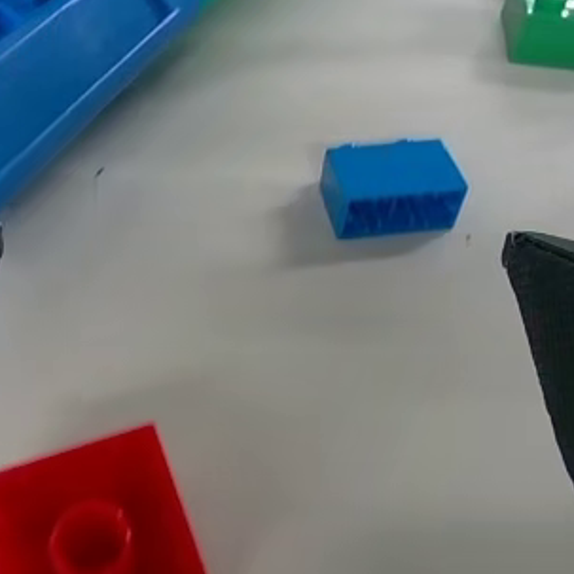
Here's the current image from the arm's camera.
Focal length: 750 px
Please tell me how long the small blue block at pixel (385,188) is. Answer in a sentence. My estimate is 36 mm.
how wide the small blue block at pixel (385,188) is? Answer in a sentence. I'd estimate 24 mm.
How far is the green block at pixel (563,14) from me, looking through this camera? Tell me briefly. Maybe 241 mm.
